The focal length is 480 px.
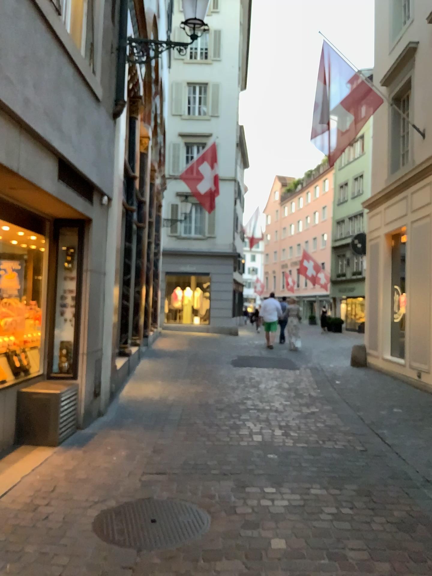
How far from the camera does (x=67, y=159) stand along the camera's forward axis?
4.17 m

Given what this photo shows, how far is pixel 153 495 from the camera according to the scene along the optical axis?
335cm

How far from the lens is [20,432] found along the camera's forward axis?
4.39m

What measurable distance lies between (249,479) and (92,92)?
12.9ft

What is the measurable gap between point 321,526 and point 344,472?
3.22ft

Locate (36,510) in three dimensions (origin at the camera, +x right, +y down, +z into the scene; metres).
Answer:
(-1.12, 1.43, 3.03)

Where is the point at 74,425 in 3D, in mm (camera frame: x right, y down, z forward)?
(-1440, 1467, 4941)

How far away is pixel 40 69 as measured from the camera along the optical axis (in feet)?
11.5

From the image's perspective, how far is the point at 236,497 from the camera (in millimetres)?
3311

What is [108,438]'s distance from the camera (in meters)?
4.57

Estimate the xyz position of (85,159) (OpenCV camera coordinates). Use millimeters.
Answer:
(-1249, -1176, 4660)

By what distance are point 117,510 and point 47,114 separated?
2860mm

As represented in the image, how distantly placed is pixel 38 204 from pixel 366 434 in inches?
153

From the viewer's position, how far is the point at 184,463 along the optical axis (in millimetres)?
3959

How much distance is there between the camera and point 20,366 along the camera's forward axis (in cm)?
456

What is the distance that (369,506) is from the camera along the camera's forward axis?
126 inches
